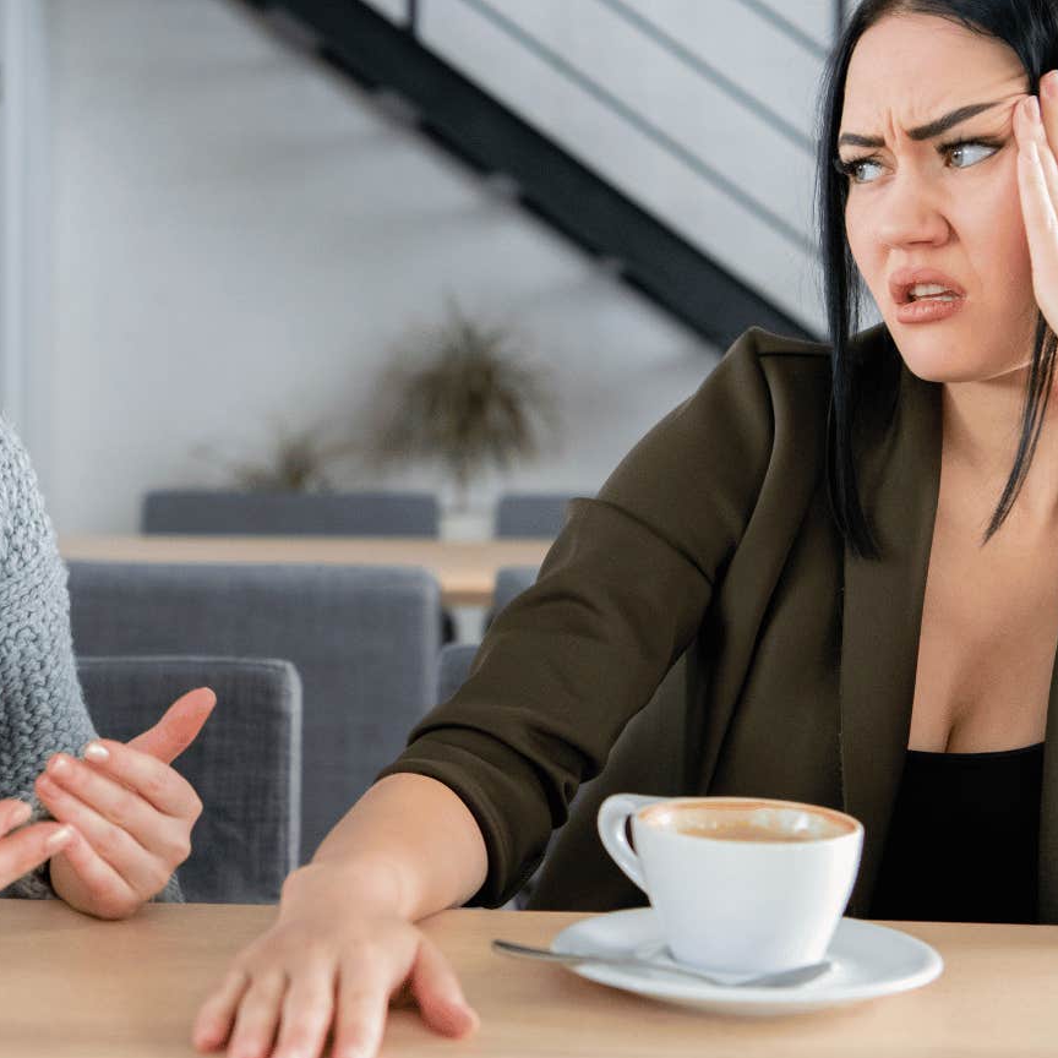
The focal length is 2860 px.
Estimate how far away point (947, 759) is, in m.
1.518
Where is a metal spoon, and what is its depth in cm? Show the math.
Pixel: (667, 966)
Opposite edges: (491, 945), (829, 969)
Size in the image = √((829 - 491)² + (969 - 945)²) = 339 px
Actual size ≈ 13.1 cm
Depth = focal length × actual size / size in the image = 2860 × 13.1 / 339 = 110.5 cm
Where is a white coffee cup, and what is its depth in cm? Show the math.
Pixel: (737, 874)
Opposite edges: (596, 833), (847, 904)
Size in the image = √((847 - 596)² + (904 - 833)²) = 261 px
Actual size ≈ 9.9 cm
Depth = focal length × actual size / size in the image = 2860 × 9.9 / 261 = 108.5 cm
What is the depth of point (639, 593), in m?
1.523
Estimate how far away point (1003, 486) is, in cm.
157.2
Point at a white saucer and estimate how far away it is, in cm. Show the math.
Pixel: (832, 988)
Opposite edges: (559, 945), (934, 974)
Size in the image = √((934 - 559)² + (974 - 945)²) = 376 px
Actual size ≈ 14.7 cm
Depth = focal length × actual size / size in the image = 2860 × 14.7 / 376 = 111.8 cm
